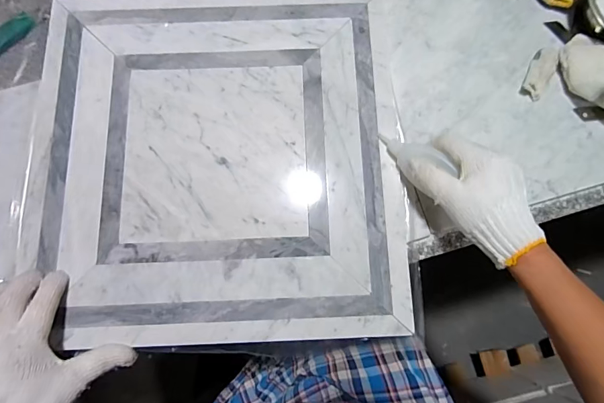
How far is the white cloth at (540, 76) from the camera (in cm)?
45.5
